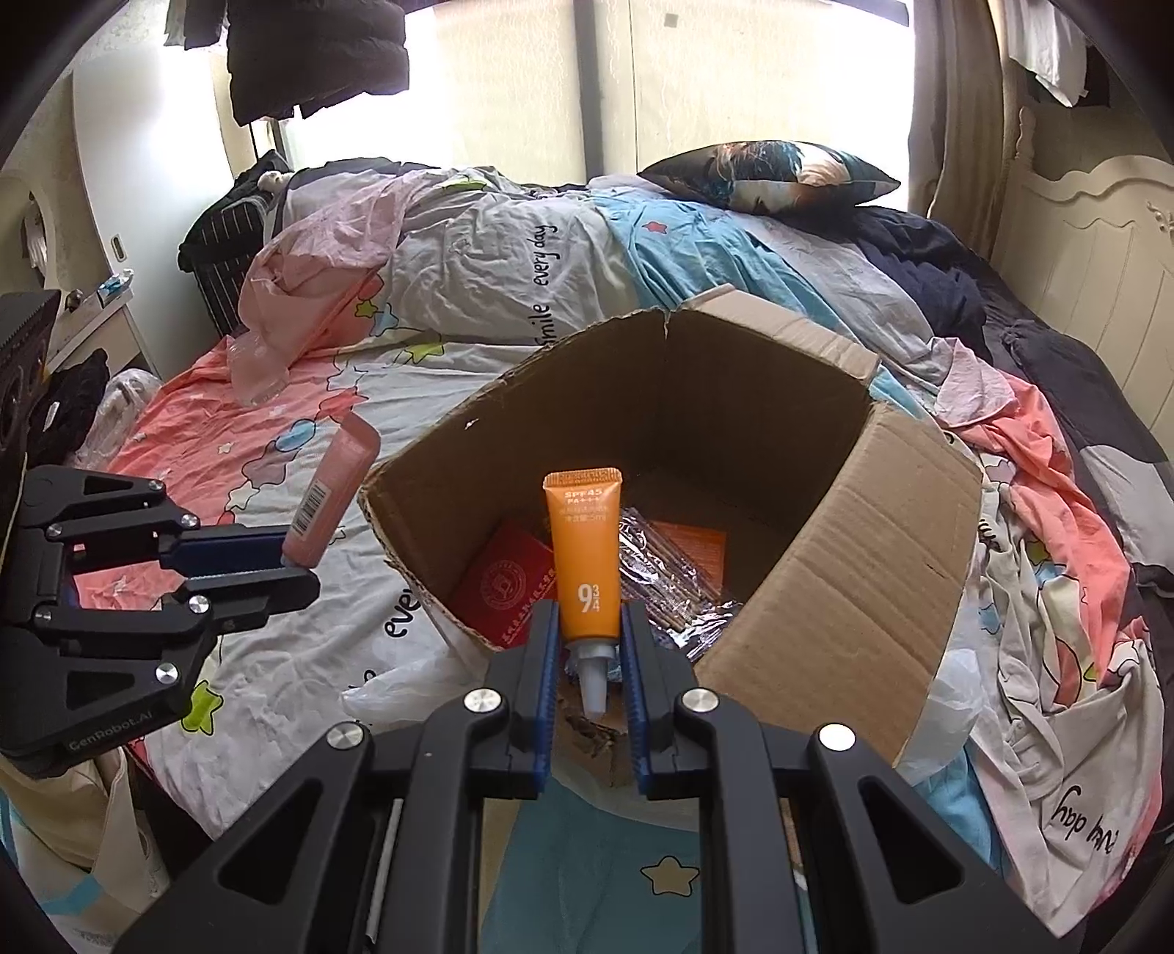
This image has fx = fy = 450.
Prompt: Does the pillow @ (764,177) lie within pixel columns 0 to width / 2?
Response: No

Prompt: If the pillow @ (764,177) were pushed a little toward the right edge of the frame, would it get farther from the centre?
Response: Yes

